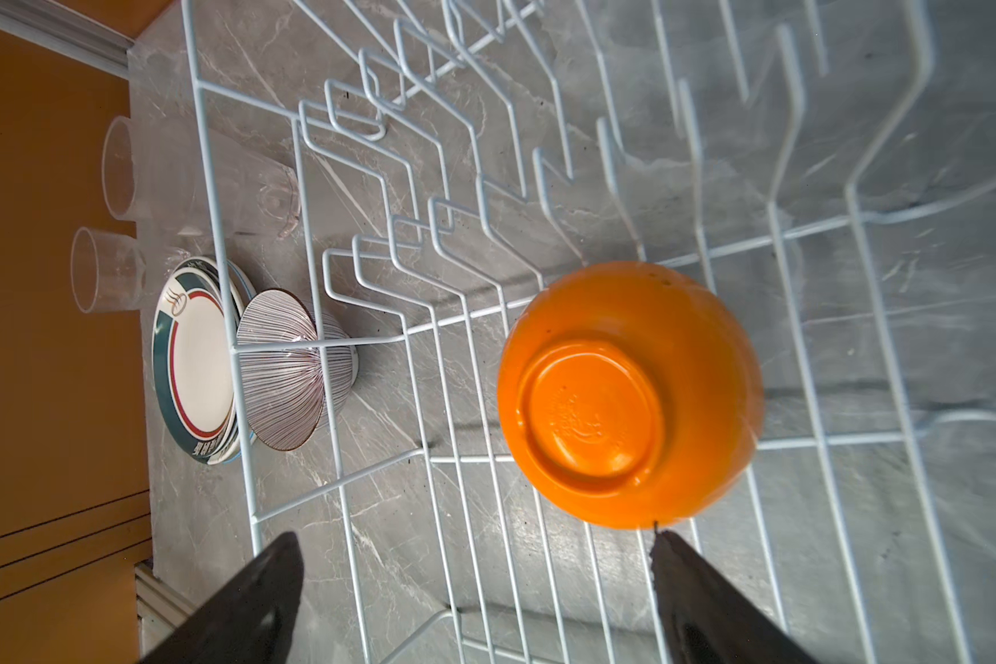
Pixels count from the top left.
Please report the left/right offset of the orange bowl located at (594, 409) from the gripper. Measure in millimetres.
44 millimetres to the right.

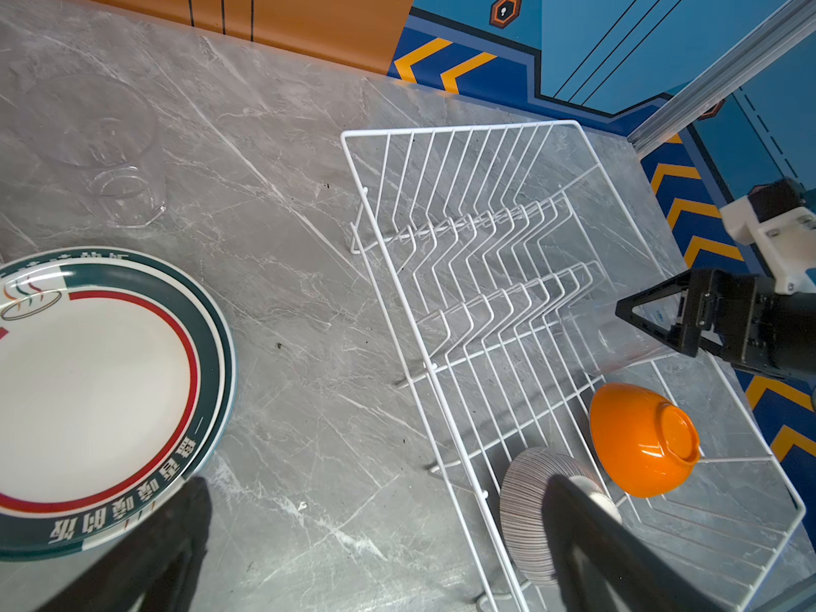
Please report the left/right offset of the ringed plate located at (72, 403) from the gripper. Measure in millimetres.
215 millimetres to the left.

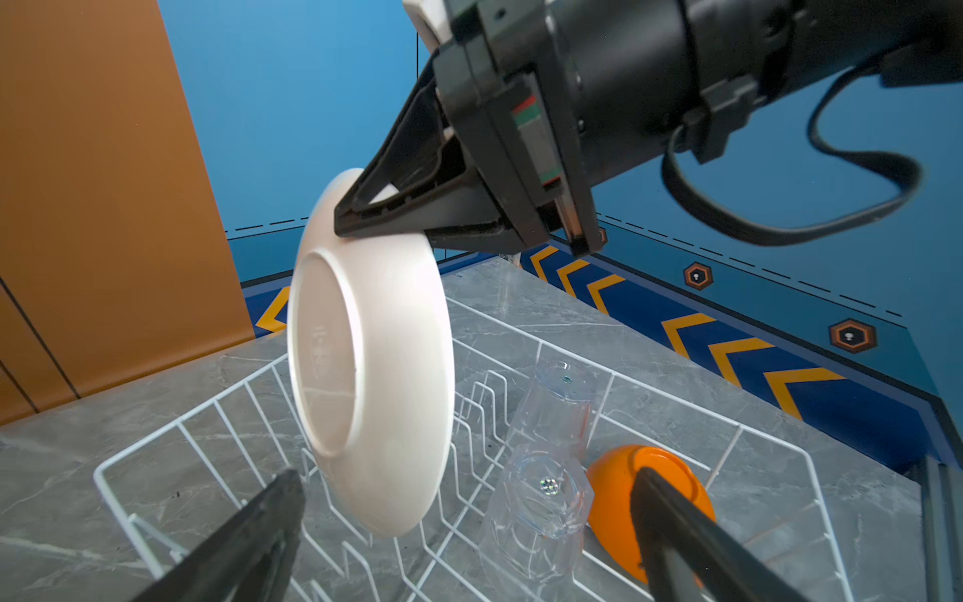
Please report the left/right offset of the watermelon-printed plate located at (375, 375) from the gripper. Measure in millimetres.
37 millimetres to the left.

